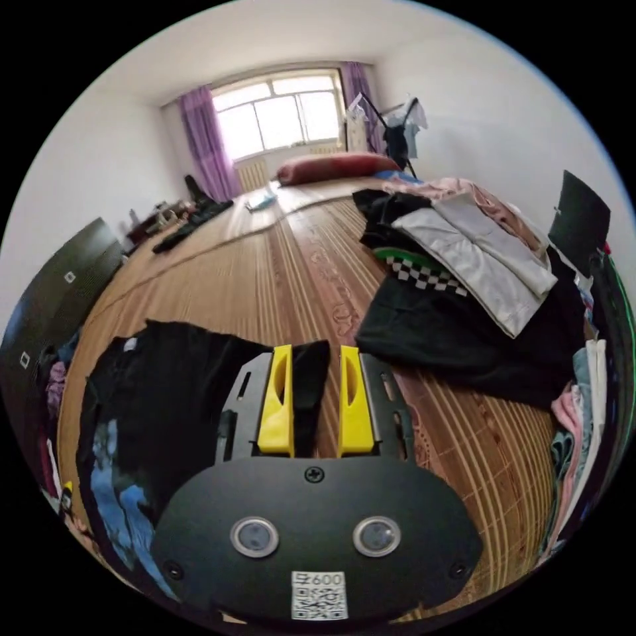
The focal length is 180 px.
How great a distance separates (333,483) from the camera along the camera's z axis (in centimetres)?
4.0
